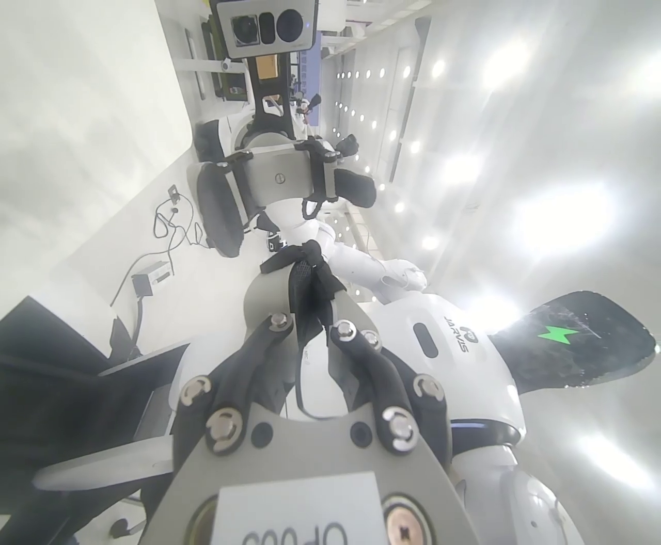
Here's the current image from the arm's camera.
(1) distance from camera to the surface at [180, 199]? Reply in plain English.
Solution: About 179.5 cm.
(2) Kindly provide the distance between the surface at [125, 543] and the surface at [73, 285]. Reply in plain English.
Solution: Somewhere around 139.6 cm.
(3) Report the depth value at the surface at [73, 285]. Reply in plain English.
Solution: The camera is 58.9 cm from the surface at [73, 285].
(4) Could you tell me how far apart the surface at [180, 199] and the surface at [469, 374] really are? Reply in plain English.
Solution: It's about 206.9 cm.
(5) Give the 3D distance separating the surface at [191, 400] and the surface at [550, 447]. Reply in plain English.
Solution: About 540.1 cm apart.
